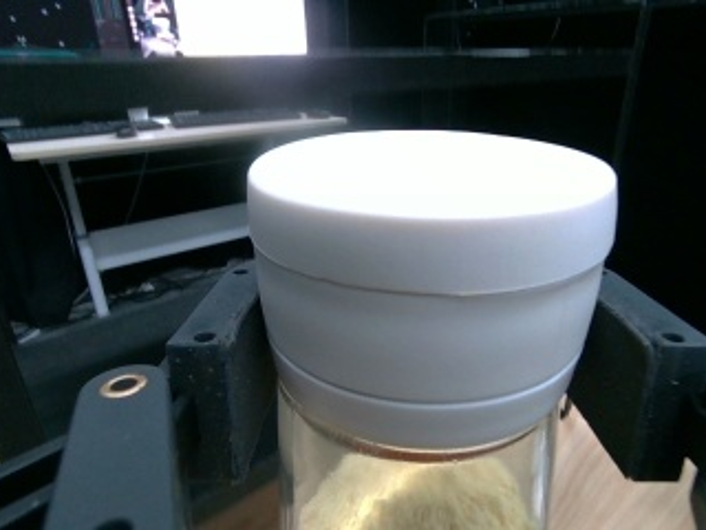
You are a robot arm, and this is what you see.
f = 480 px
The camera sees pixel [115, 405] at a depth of 7 centimeters.
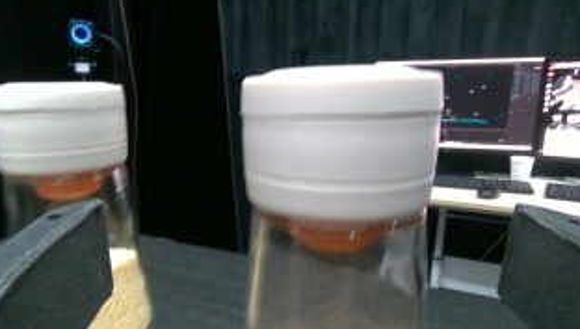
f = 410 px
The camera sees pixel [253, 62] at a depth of 255 centimeters.
